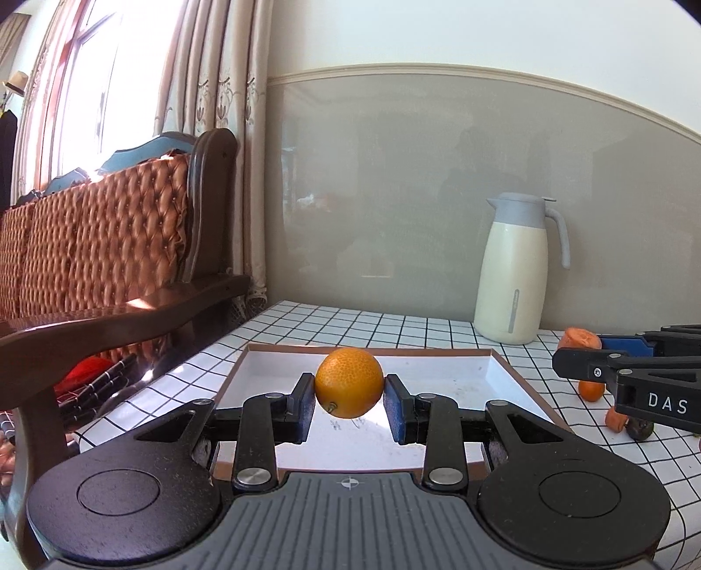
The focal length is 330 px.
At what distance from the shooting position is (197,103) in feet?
2.067

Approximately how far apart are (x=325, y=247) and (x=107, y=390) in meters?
0.554

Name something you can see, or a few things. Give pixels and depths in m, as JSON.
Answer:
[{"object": "cream thermos jug", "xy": [516, 269], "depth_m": 0.506}, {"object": "orange quilted cushion", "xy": [101, 250], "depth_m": 0.638}]

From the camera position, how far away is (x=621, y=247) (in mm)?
545

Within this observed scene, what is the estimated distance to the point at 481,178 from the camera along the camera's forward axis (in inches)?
23.77

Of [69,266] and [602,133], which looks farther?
[69,266]

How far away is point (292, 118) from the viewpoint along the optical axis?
0.667m

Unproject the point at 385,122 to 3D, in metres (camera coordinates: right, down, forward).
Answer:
(0.075, -0.385, 0.623)

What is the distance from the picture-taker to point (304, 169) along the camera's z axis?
2.271 feet

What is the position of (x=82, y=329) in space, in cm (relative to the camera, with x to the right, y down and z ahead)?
(-32.2, 3.2, 29.7)

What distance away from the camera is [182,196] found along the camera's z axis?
0.584m

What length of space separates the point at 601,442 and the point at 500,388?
6.00 inches

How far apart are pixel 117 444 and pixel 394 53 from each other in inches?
31.65

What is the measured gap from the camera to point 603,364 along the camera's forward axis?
13.2cm

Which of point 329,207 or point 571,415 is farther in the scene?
point 329,207

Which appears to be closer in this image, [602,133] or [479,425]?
[479,425]

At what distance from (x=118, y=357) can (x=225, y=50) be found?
2.538 ft

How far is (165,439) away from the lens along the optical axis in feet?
0.248
